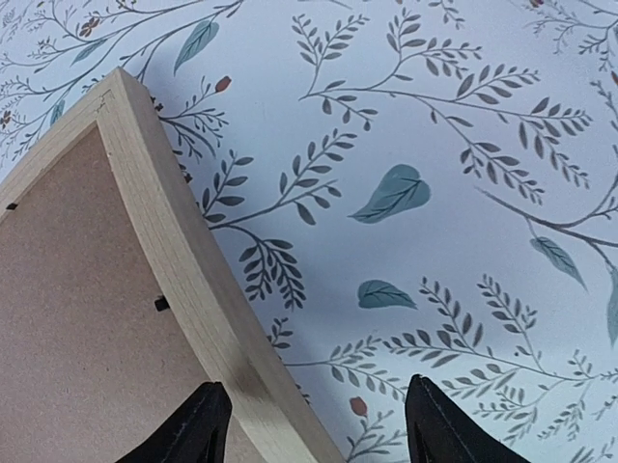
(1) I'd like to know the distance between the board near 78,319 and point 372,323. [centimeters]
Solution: 12.7 cm.
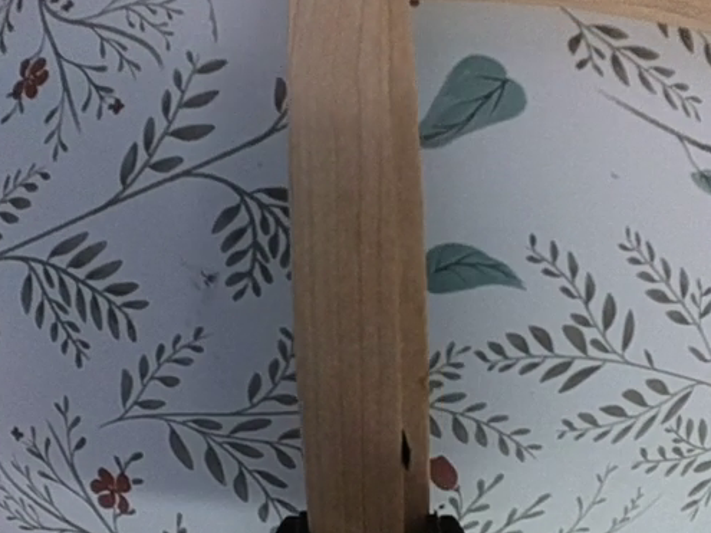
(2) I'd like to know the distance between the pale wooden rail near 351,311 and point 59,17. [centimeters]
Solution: 11.8 cm.
